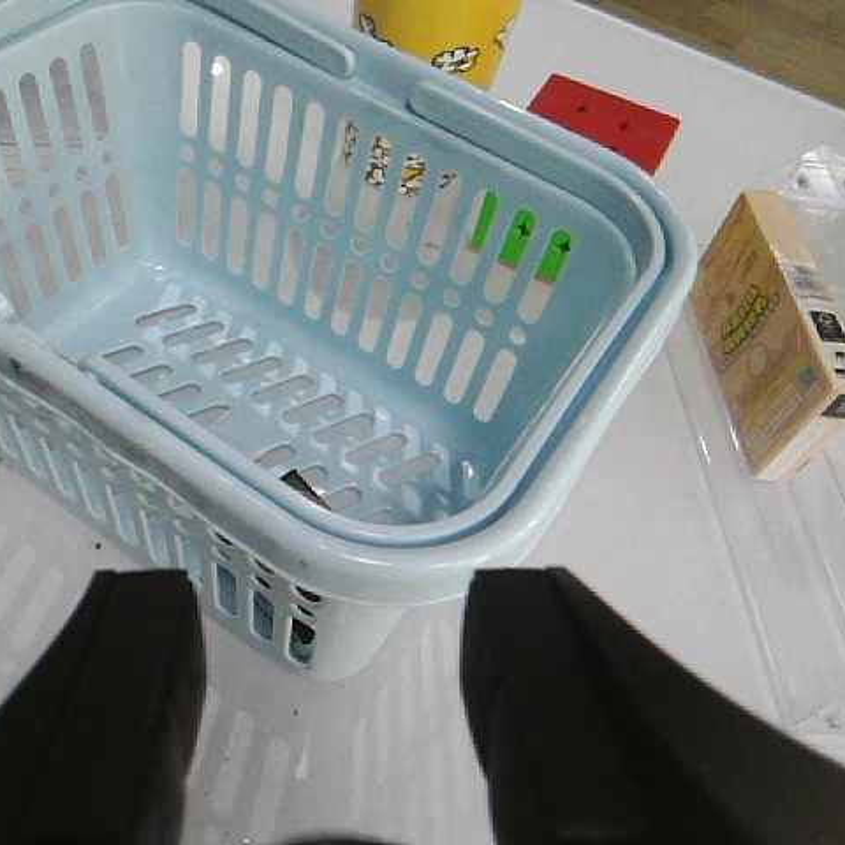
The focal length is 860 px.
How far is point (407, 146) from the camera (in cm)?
39.2
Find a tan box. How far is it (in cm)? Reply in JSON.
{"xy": [793, 374], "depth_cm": 46.2}
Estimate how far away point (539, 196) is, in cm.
37.0
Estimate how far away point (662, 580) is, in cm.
45.6
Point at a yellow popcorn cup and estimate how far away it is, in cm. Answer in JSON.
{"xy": [460, 36], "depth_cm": 51.6}
